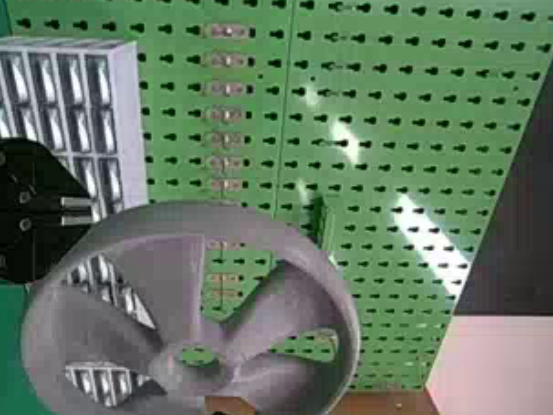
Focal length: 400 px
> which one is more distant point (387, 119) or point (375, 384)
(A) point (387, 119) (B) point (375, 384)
B
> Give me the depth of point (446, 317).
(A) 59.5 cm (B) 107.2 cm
B
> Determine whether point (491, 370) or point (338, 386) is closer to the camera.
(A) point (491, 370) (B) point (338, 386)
B
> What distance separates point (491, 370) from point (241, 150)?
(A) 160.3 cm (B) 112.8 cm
B
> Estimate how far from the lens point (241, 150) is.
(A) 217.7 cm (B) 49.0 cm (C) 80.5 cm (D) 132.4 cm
C
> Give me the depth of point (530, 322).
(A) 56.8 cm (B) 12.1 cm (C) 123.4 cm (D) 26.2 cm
C
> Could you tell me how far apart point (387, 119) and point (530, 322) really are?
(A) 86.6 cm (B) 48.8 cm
A
